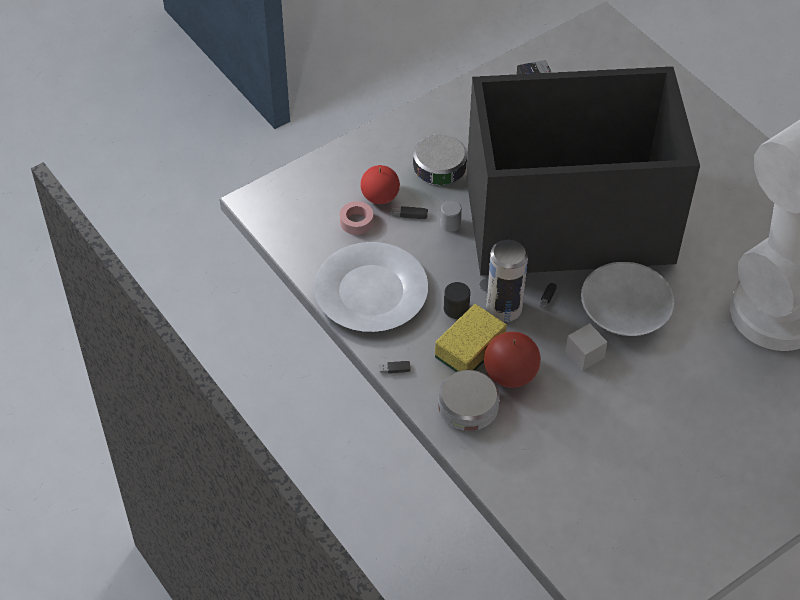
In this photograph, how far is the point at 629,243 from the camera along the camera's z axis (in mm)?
2244

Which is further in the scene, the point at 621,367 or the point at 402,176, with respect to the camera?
the point at 402,176

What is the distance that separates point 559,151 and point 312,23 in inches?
65.31

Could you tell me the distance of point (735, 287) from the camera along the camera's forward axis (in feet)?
7.303

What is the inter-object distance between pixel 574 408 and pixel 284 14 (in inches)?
80.32

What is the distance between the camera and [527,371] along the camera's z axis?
2.106m

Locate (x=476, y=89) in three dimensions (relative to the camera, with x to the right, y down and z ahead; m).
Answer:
(0.112, -0.308, 2.208)

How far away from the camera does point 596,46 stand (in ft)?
8.479

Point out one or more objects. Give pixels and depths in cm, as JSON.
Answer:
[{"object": "can", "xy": [506, 280], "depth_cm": 214.0}, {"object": "plate", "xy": [371, 286], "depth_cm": 225.8}]

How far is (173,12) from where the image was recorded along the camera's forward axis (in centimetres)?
384.1

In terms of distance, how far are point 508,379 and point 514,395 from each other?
4.5 centimetres

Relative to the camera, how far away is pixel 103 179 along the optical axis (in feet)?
11.600

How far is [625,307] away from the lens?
88.07 inches

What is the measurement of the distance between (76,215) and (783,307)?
984 millimetres

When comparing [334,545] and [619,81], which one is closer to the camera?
[334,545]

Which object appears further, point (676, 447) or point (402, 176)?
point (402, 176)

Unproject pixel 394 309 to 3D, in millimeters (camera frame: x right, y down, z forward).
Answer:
(-8, 14, 2230)

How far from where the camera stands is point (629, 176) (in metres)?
2.125
